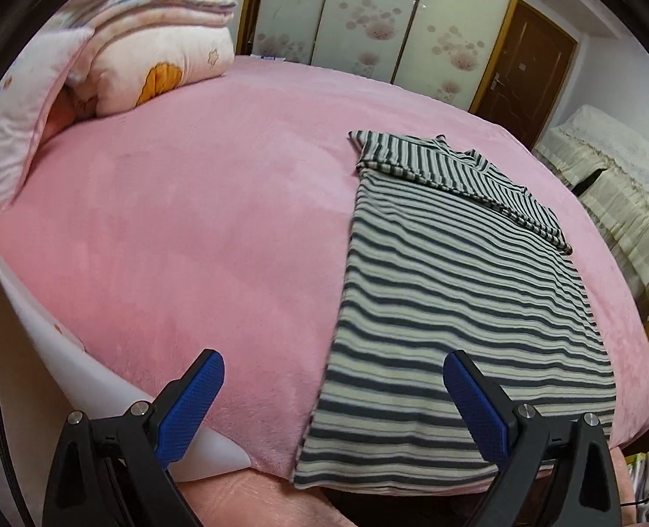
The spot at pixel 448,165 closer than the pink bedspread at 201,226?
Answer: nope
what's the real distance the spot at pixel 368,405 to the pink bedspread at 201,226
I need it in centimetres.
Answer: Around 20.3 centimetres, point to point.
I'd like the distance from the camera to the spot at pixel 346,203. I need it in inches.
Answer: 11.3 inches or so.
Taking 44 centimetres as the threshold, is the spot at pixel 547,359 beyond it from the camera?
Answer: nope
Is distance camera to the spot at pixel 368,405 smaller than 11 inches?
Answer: yep
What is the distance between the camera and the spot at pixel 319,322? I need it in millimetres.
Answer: Depth: 189 millimetres.
